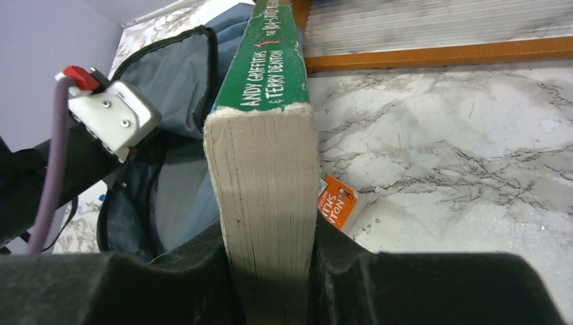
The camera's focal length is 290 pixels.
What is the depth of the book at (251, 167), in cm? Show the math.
True size ≈ 2.6 cm
Endpoints: (210, 175), (318, 156)
Size in the image = √((318 - 210)² + (175 - 156)²) = 110 px
Depth = focal length · true size / size in the image = 290 · 2.6 / 110 = 6.9 cm
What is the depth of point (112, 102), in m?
0.225
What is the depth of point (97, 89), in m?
0.224
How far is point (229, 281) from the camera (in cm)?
8.6
